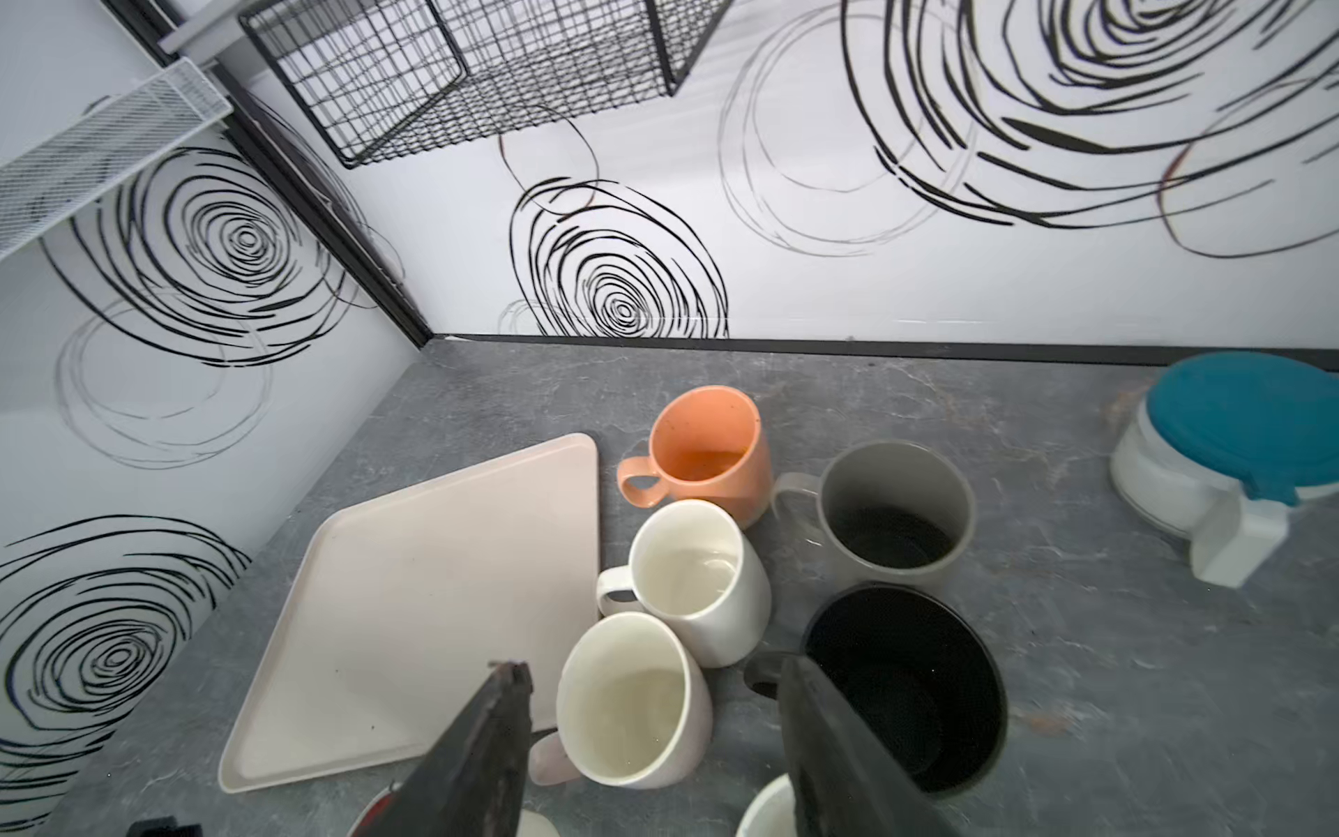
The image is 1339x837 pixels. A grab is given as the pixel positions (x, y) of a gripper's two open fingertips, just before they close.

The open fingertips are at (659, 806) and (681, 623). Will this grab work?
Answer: No

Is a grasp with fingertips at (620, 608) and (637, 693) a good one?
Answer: Yes

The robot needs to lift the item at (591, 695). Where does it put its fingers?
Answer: [[597, 787], [695, 645]]

